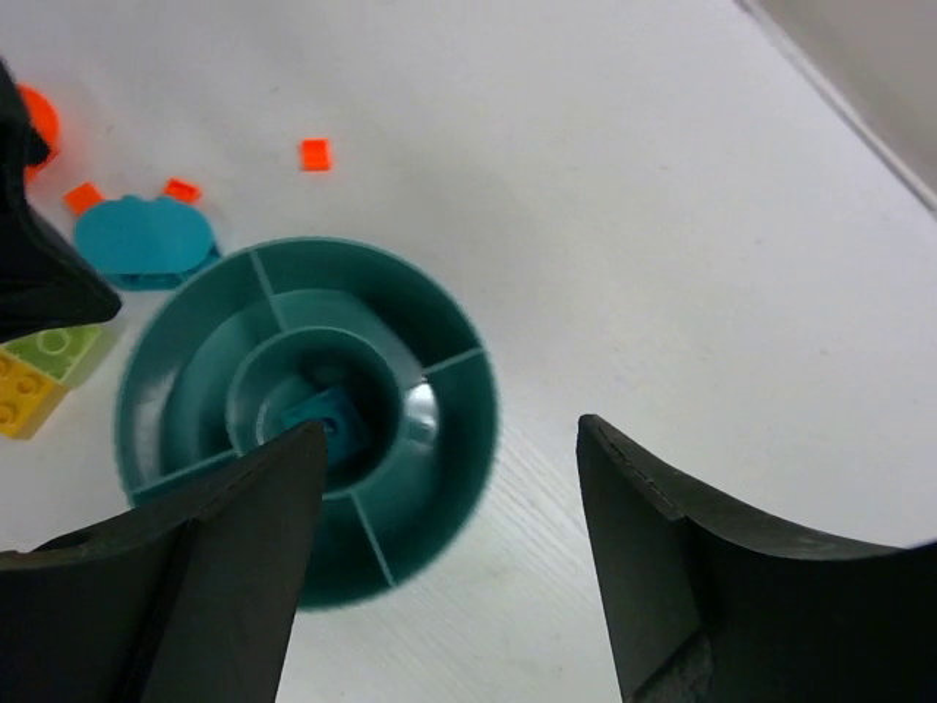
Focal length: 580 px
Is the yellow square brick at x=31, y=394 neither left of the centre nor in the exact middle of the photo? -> no
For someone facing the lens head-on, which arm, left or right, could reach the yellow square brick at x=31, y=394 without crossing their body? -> right
